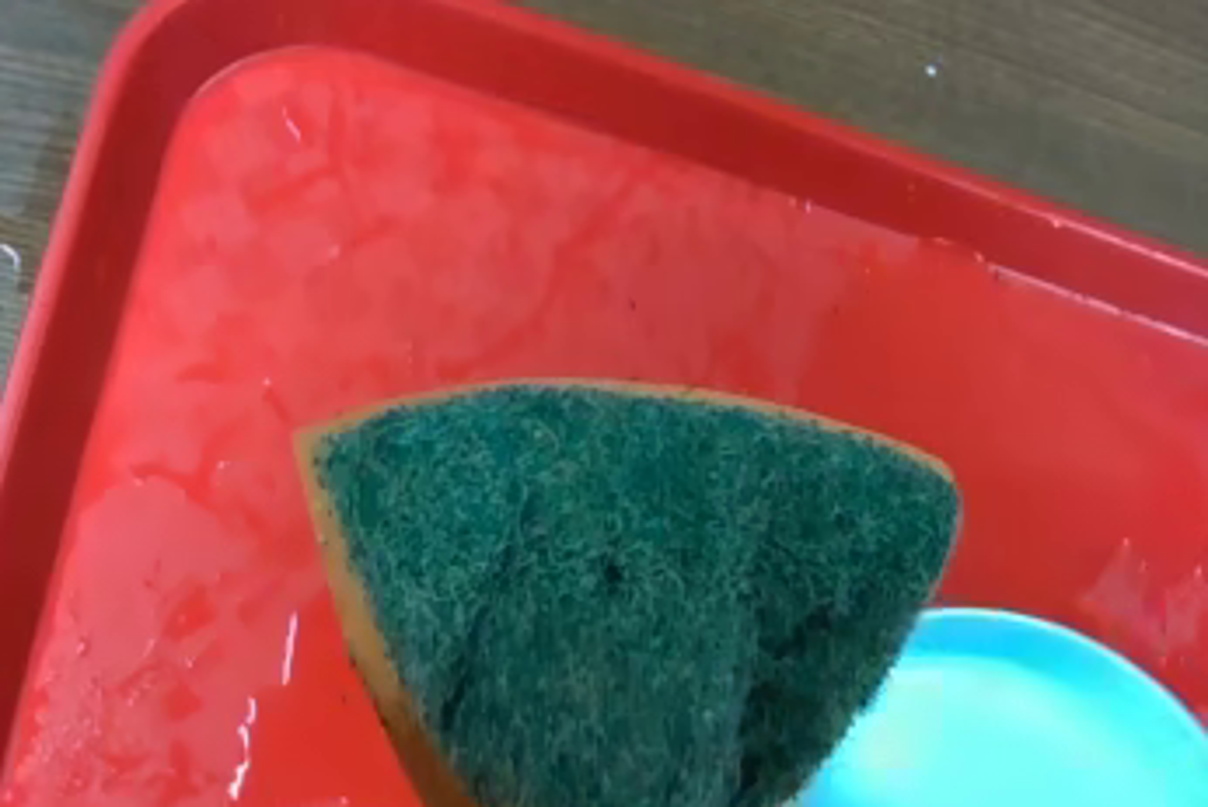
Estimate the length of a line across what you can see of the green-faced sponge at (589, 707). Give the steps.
Physical size ≈ 4.3 cm
Edge pixels: (330, 570), (774, 806)
Size in the image = √((774 − 330)² + (806 − 570)²) = 503 px
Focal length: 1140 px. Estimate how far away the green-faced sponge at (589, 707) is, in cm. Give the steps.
Distance from the camera = focal length × physical size ÷ size in the image = 1140 × 4.3 ÷ 503 = 9.7 cm
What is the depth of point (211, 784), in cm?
21.0
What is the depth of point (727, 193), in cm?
27.5
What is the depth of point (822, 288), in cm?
28.0
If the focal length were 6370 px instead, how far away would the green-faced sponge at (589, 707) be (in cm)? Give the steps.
Distance from the camera = focal length × physical size ÷ size in the image = 6370 × 4.3 ÷ 503 = 54.5 cm
